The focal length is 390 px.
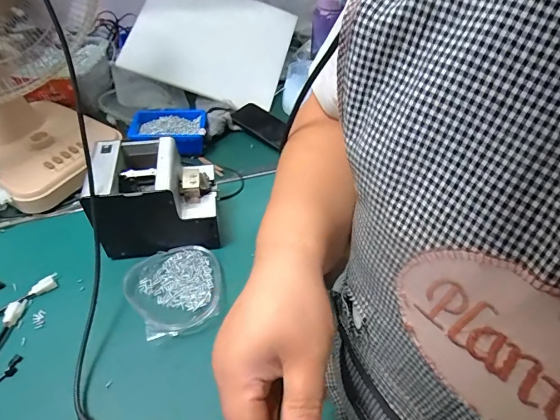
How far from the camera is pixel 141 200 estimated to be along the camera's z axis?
55.9cm

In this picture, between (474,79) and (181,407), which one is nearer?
(474,79)

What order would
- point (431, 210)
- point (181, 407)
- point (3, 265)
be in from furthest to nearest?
point (3, 265) > point (181, 407) > point (431, 210)

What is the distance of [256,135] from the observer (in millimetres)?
867

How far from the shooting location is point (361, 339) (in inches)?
11.92

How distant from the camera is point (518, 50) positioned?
178 millimetres

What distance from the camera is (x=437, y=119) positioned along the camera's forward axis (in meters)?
0.200

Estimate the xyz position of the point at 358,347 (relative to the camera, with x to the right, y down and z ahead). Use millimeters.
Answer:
(62, 108, 309)

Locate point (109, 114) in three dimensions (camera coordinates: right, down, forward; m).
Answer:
(-0.386, -0.217, 0.890)

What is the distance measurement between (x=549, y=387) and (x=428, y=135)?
13.3cm

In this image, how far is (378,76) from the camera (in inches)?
8.78

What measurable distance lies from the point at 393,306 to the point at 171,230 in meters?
0.440

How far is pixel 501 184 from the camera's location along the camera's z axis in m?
0.186

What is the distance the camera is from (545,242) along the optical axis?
0.574 ft

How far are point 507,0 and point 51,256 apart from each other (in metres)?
0.773

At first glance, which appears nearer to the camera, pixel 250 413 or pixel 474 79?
pixel 474 79

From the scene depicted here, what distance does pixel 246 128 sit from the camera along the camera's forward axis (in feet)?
2.880

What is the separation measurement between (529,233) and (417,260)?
0.195 ft

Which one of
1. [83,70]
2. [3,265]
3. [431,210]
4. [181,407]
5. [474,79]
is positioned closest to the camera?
[474,79]

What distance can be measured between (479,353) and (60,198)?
72.6 centimetres

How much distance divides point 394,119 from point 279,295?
0.122 m

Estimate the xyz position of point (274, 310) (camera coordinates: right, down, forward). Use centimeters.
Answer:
(-0.3, 5.9, 23.2)

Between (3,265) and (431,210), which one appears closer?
(431,210)
